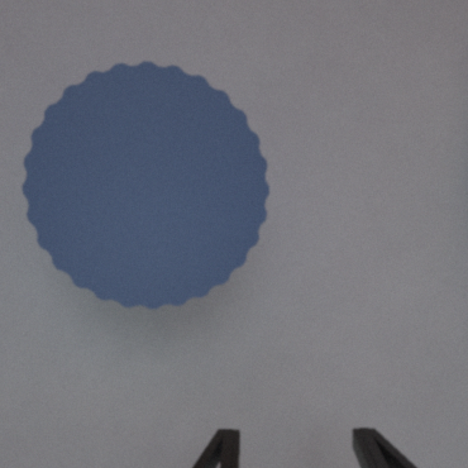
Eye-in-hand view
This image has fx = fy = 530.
Work out how far the gripper fingertips are from the cap @ (146, 185).
0.069 metres

How far off is the spot at (286, 103) from the fingertips in each gripper direction?
left 0.002 metres, then up 0.082 metres, then forward 0.028 metres

